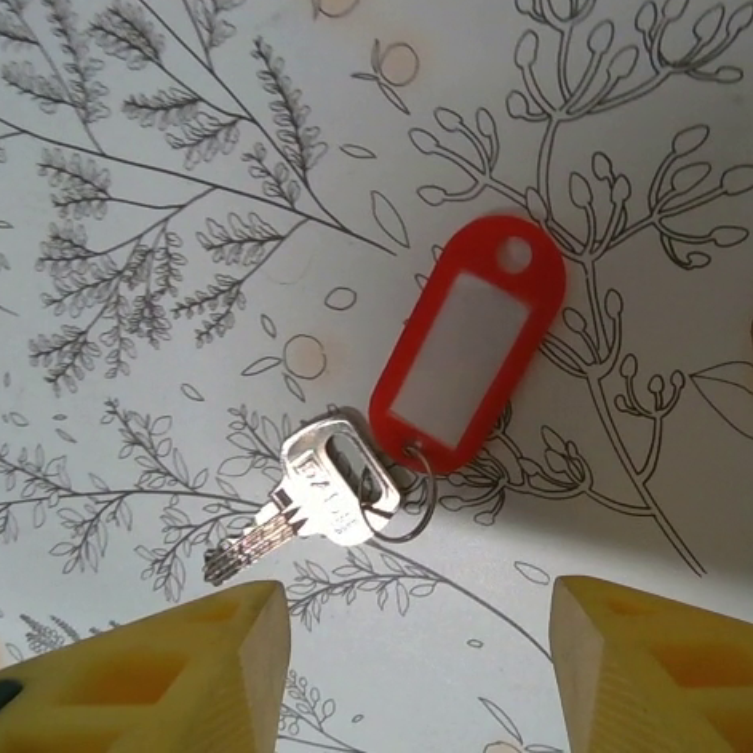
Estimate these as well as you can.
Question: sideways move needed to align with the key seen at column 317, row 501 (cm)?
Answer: Left by 2.0 cm

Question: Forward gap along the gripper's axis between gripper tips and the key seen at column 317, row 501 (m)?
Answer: 0.032 m

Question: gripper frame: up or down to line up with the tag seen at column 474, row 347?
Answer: Up

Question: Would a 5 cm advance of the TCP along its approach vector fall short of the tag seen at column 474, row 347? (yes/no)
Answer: No

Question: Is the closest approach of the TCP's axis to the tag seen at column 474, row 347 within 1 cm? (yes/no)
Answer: No

